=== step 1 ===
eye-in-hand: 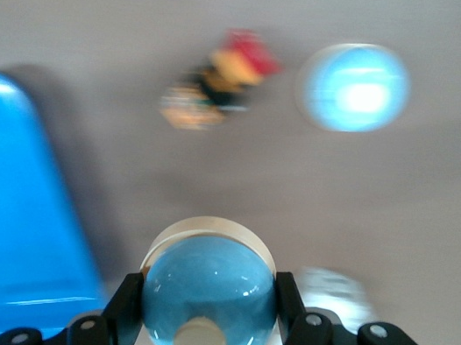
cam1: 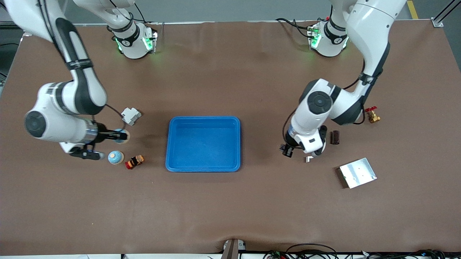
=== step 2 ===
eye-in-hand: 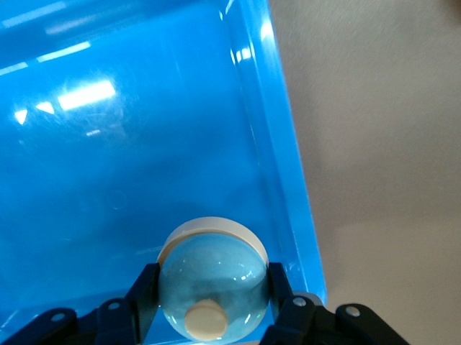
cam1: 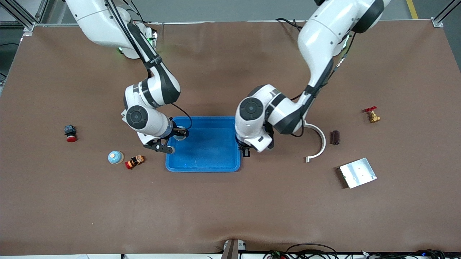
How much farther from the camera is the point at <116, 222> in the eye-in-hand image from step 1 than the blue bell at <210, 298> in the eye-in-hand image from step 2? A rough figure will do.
196 millimetres
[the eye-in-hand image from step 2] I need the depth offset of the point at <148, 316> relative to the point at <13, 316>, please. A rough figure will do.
Approx. -132 millimetres
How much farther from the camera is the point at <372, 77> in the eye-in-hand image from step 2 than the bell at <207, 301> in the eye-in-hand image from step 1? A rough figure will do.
51 millimetres
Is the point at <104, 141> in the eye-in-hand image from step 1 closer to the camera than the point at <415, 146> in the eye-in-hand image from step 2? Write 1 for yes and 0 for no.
0
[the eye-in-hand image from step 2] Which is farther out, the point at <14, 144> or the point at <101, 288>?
The point at <101, 288>
